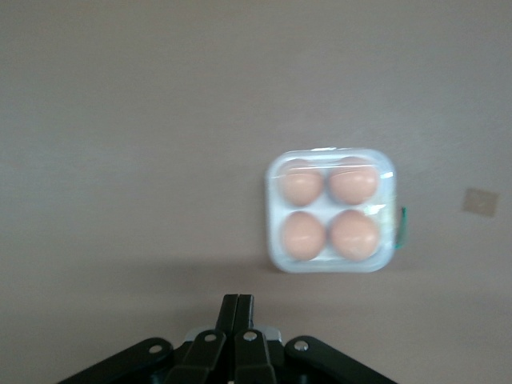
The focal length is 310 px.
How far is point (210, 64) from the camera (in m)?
0.32
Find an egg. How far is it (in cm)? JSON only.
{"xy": [302, 234], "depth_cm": 25.4}
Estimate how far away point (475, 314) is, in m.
0.29
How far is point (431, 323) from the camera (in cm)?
29.2
